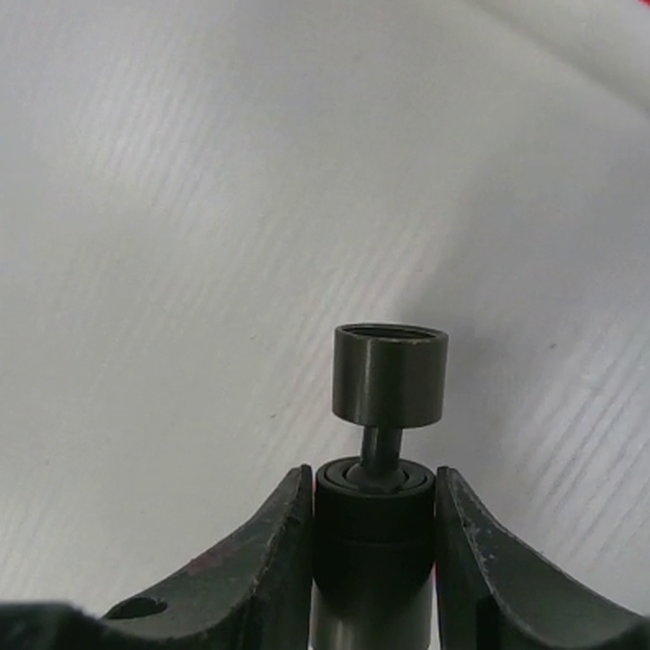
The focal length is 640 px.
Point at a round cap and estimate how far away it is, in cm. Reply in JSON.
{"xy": [390, 374], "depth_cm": 13.2}
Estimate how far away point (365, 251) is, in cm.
17.1
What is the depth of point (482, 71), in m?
0.157
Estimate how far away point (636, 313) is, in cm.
16.5
